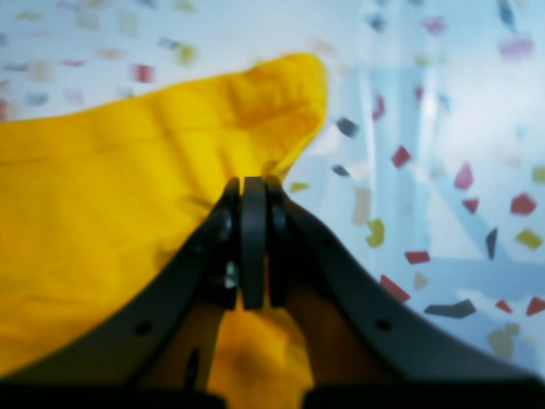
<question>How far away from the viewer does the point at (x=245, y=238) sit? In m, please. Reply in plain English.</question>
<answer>The distance from the camera to the point at (x=245, y=238) is 0.092 m.</answer>
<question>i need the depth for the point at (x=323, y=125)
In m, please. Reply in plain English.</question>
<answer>The point at (x=323, y=125) appears at a camera distance of 0.144 m.</answer>
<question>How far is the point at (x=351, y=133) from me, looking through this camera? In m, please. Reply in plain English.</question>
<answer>Looking through the camera, the point at (x=351, y=133) is about 0.143 m away.</answer>
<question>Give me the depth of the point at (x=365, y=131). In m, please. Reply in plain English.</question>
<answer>The point at (x=365, y=131) has a depth from the camera of 0.143 m.</answer>
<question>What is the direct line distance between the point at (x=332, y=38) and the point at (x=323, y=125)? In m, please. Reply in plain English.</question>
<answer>From the point at (x=332, y=38) to the point at (x=323, y=125) it is 0.042 m.</answer>
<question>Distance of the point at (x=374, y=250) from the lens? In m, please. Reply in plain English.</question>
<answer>From the lens, the point at (x=374, y=250) is about 0.138 m away.</answer>
